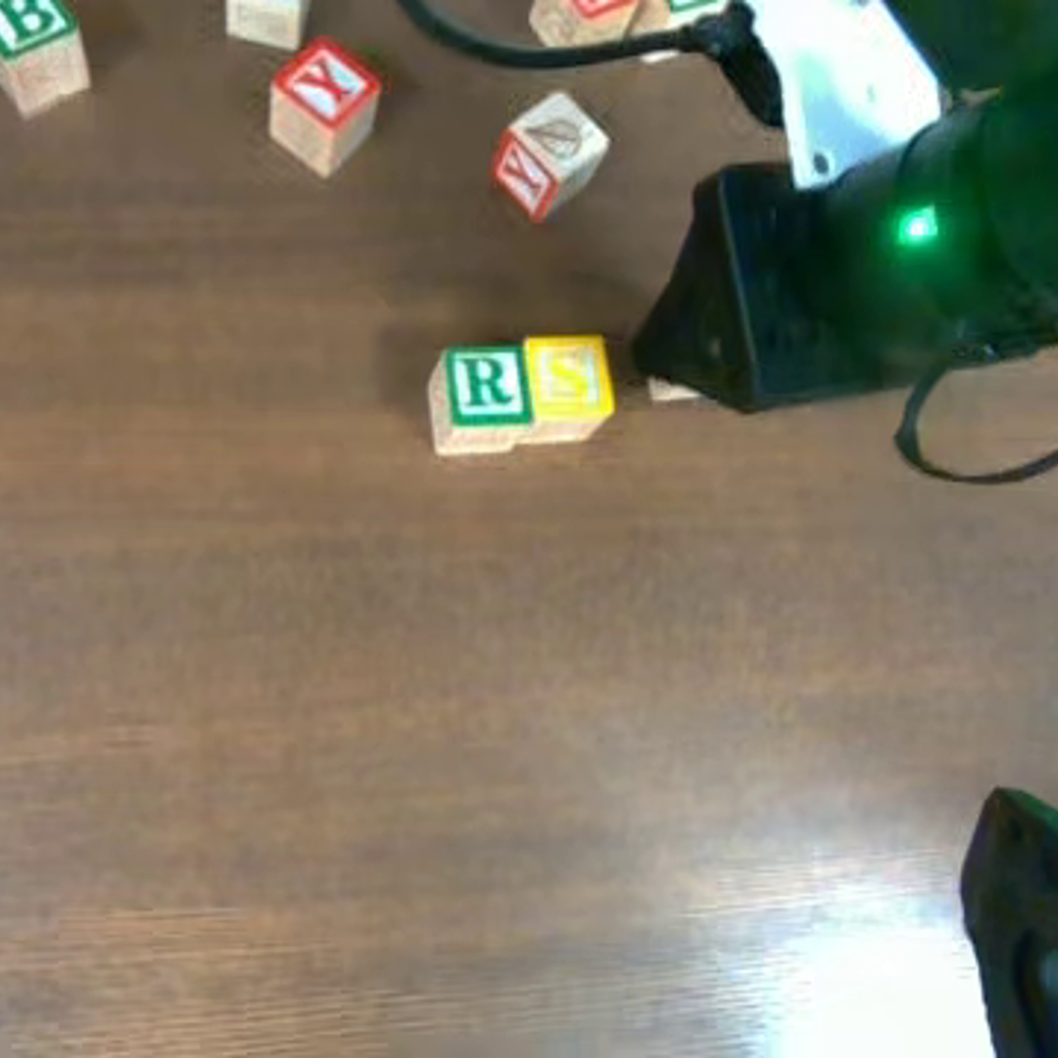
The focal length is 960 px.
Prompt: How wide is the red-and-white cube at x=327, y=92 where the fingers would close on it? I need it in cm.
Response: 4

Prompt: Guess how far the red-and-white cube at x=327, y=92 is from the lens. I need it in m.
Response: 0.35

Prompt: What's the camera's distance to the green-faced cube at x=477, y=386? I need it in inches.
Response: 13

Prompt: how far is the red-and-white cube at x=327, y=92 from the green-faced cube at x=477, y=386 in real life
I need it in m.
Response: 0.13

